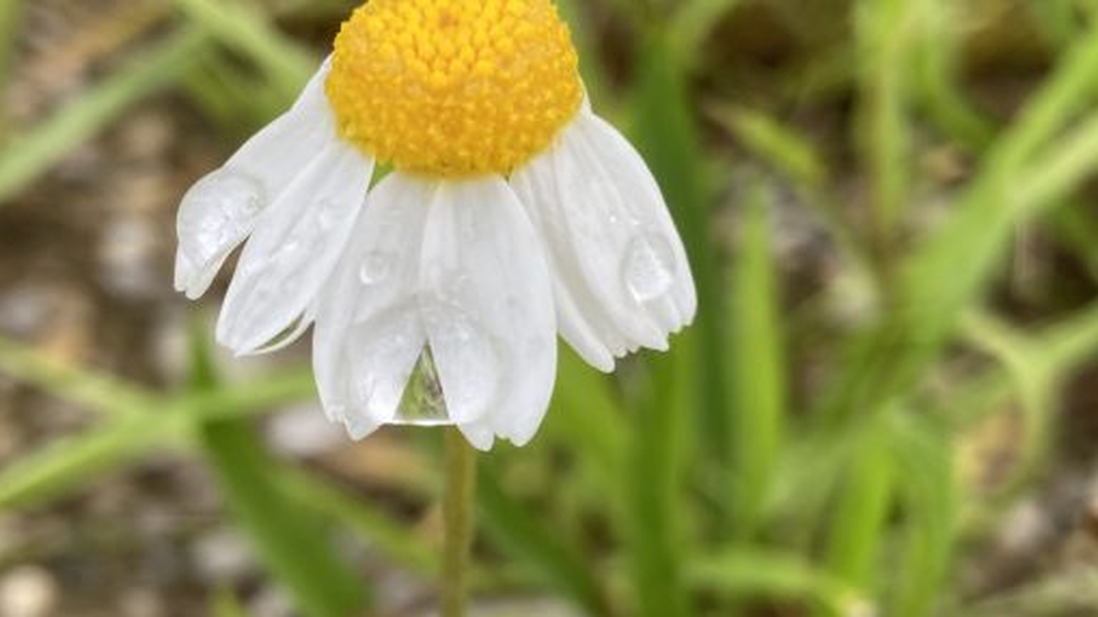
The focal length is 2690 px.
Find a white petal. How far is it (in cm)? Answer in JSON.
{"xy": [488, 311], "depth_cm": 10.6}
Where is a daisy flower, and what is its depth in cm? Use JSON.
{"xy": [441, 216], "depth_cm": 10.7}
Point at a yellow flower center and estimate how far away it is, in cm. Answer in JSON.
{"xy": [454, 72], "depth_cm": 10.4}
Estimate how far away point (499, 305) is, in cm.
10.6
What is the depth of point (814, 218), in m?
0.228
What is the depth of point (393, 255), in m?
0.107
